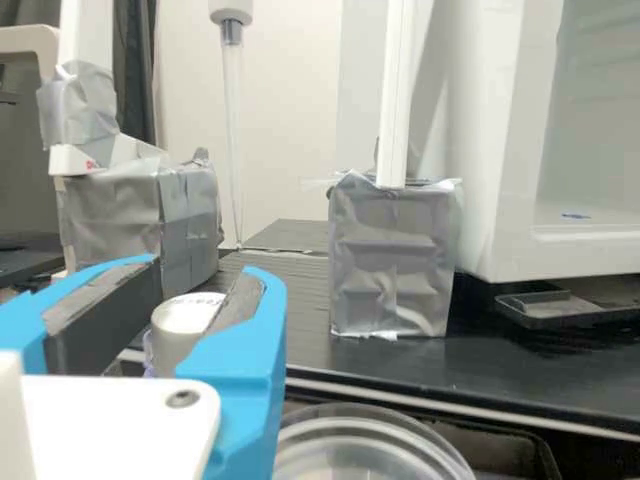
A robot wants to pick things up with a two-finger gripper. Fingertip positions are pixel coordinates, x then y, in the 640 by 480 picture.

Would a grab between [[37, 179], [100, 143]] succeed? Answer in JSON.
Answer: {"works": true}

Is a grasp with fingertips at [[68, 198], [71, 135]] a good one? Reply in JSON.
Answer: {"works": false, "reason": "slips"}

